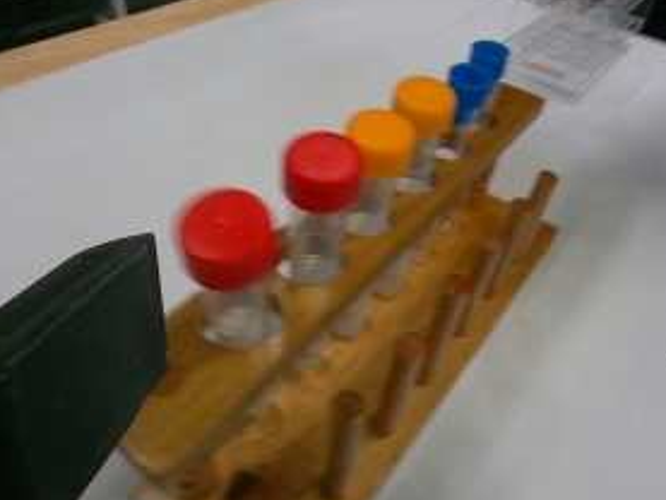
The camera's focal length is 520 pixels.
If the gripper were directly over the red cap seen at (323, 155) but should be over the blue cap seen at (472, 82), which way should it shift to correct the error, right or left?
Right.
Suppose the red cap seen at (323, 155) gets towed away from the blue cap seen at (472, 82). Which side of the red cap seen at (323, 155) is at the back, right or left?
Right.
